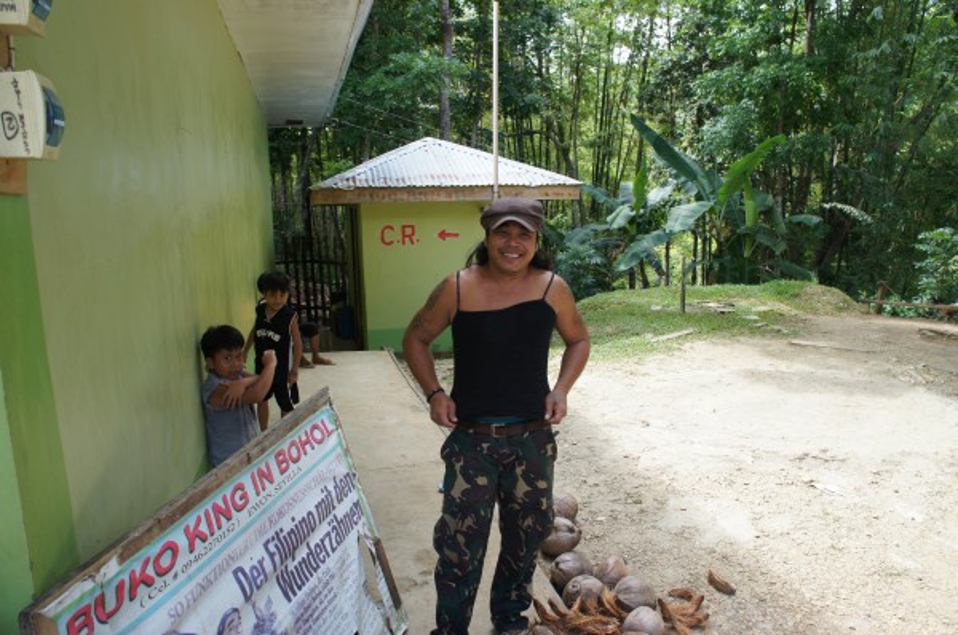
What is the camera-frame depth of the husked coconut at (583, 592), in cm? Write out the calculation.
Edge pixels: (563, 590), (602, 590)
Real size across the line of sight: about 17.2 cm
Size in pixels = 602 - 563 = 39 px
Focal length: about 690 px
Depth = focal length * real size / size in pixels = 690 * 17.2 / 39 = 304.3 cm
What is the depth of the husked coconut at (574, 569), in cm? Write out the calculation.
Edge pixels: (550, 581), (588, 557)
Real size across the line of sight: about 21.1 cm
Size in pixels = sqrt((588 - 550)^2 + (581 - 557)^2) = 45 px
Depth = focal length * real size / size in pixels = 690 * 21.1 / 45 = 323.5 cm
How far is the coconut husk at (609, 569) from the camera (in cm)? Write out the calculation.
Edge pixels: (599, 580), (624, 559)
Real size across the line of sight: about 15.6 cm
Size in pixels = sqrt((624 - 599)^2 + (580 - 559)^2) = 33 px
Depth = focal length * real size / size in pixels = 690 * 15.6 / 33 = 326.2 cm
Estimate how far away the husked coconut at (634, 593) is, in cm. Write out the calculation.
Edge pixels: (613, 593), (655, 593)
Real size across the line of sight: about 18.7 cm
Size in pixels = 655 - 613 = 42 px
Depth = focal length * real size / size in pixels = 690 * 18.7 / 42 = 307.2 cm
